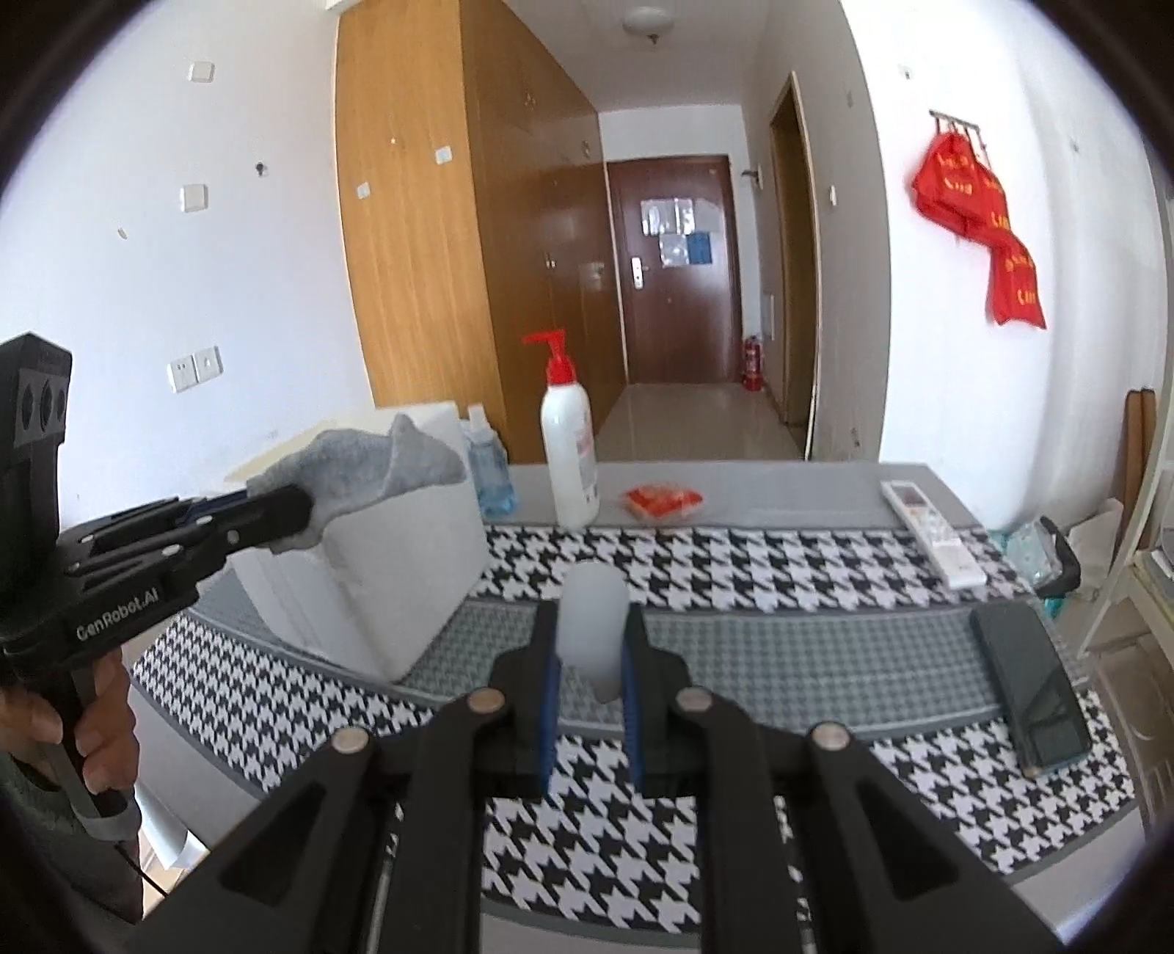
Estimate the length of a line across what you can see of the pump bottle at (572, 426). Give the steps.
True size ≈ 5.1 cm
Edge pixels: (541, 433), (592, 423)
Size in pixels = √((592 − 541)² + (433 − 423)²) = 52 px
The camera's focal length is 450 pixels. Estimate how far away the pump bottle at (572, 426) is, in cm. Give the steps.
Depth = focal length × true size / size in pixels = 450 × 5.1 / 52 = 44.1 cm
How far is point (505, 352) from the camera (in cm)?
153.5
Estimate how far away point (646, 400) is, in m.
3.46
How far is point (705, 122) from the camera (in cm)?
266.3
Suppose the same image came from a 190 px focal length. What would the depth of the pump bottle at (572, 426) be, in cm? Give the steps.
Depth = focal length × true size / size in pixels = 190 × 5.1 / 52 = 18.6 cm
